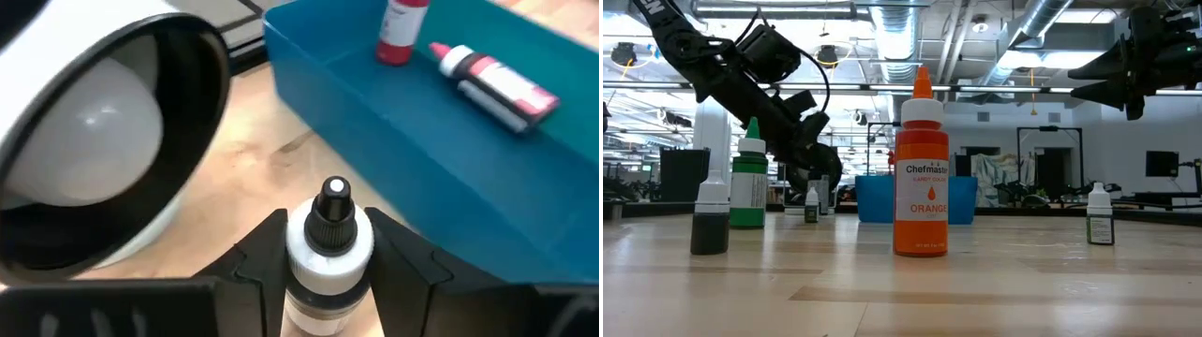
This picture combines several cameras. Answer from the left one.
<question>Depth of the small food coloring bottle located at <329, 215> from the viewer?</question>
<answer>Around 77 millimetres</answer>
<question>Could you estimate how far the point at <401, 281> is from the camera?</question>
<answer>Around 74 millimetres</answer>
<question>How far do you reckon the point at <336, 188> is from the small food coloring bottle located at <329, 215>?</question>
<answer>Around 7 millimetres</answer>
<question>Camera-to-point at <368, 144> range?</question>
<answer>Around 191 millimetres</answer>
